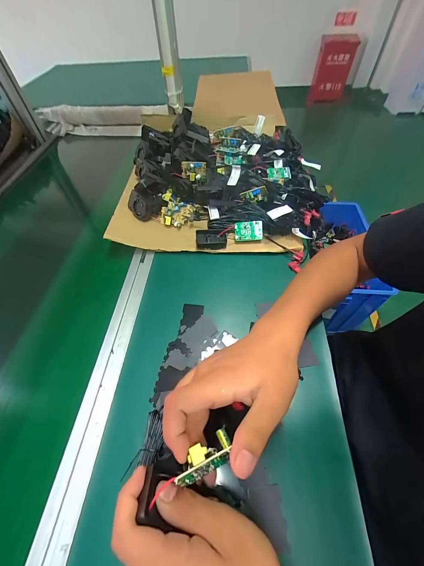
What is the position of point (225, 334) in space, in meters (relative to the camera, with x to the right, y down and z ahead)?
(0.021, 0.078, 0.366)

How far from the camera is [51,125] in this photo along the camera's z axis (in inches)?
31.58

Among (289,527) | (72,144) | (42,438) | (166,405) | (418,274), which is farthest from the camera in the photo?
(42,438)

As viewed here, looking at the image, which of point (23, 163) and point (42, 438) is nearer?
point (23, 163)

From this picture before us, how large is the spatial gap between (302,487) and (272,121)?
0.807 m

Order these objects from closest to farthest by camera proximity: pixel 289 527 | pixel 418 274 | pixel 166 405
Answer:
pixel 166 405
pixel 289 527
pixel 418 274

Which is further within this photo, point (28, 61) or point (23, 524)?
point (28, 61)

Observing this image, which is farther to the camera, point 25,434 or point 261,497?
point 25,434

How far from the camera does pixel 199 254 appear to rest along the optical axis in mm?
471

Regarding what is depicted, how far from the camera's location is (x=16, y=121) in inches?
26.41

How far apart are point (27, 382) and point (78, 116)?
1.001m

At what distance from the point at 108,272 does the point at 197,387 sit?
981mm

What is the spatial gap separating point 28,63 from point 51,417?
1452mm

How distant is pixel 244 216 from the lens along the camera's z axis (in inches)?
18.98

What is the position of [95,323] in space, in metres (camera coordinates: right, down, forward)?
(-0.532, 0.183, 1.104)

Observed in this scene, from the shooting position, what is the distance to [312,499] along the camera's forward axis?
0.876 ft

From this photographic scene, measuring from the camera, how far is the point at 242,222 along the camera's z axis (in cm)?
46.4

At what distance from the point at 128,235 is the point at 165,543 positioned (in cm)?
42.2

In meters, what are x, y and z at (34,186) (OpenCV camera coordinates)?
(-0.554, -0.300, 0.754)

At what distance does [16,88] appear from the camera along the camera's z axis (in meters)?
0.649

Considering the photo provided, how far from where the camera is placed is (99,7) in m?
0.665

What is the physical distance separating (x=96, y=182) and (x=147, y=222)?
1.737ft

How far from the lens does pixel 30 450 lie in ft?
2.905
